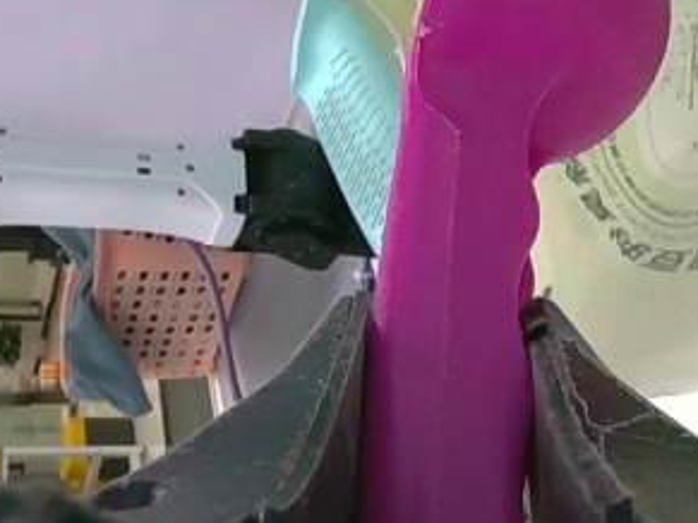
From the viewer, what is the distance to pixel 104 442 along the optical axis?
201.95 inches

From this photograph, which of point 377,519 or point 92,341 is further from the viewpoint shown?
point 92,341

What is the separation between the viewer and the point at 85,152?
0.616 meters

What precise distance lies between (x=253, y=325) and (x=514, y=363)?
983 mm

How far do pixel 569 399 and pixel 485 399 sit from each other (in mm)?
16

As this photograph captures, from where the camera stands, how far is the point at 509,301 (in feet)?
0.404

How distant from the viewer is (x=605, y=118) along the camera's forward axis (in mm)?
154

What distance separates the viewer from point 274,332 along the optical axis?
101.9 cm

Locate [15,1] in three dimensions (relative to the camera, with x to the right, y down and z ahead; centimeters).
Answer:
(-29.5, -23.3, 86.2)

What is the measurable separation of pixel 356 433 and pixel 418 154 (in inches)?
1.81

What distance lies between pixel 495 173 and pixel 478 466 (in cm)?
4.5

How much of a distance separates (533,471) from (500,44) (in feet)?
0.224

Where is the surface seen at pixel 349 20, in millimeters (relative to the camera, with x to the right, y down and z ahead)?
(1, -168, 648)

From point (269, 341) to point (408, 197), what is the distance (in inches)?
35.81

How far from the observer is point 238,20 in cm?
92.7

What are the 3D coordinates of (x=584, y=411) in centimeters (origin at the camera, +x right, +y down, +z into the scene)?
(2.5, 1.6, 9.6)

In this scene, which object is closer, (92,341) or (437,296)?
(437,296)

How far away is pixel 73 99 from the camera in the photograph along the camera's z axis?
3.130 feet

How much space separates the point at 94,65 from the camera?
3.054ft

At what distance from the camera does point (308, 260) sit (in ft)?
2.230
